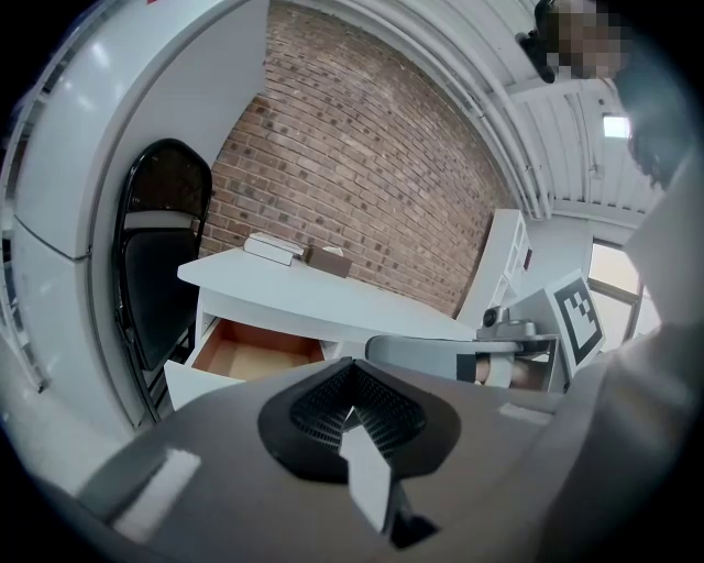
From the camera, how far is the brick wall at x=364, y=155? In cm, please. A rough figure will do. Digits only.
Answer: 82
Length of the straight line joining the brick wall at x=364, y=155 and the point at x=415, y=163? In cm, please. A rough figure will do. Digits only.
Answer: 39
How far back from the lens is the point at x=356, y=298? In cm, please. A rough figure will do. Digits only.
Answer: 53
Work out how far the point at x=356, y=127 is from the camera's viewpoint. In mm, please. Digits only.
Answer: 752
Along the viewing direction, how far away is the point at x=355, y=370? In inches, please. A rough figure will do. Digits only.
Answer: 4
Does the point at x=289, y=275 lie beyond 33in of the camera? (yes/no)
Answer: no
